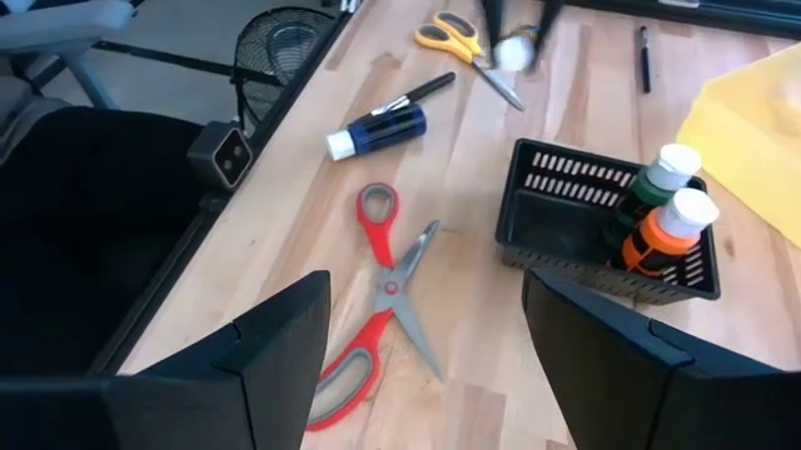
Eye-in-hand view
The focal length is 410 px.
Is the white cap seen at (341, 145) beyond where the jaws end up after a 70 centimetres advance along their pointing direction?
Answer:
no
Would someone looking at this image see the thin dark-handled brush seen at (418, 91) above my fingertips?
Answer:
yes
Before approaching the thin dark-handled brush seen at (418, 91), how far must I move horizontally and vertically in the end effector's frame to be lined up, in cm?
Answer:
1.2 centimetres right, 3.3 centimetres up
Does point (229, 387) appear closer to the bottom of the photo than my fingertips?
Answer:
yes
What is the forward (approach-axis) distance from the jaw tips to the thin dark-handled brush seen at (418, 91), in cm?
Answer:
around 37.9 centimetres
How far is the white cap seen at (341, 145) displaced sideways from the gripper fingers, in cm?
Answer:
6.4 centimetres left
